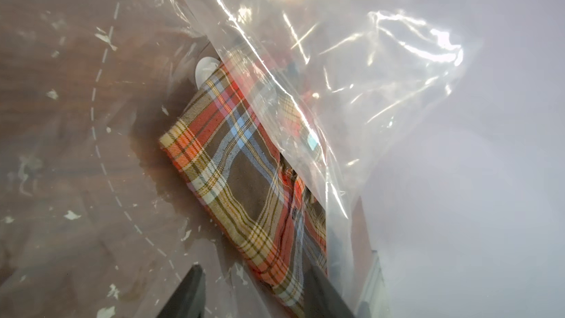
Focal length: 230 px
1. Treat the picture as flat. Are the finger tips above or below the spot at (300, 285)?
above
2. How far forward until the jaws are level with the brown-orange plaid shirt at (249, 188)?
~0.105 m
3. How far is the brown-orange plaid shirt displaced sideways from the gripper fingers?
0.003 m left
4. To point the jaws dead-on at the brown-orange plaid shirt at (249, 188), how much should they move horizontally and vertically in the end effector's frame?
0.003 m left and 0.057 m down
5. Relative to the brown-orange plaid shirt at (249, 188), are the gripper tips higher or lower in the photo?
lower
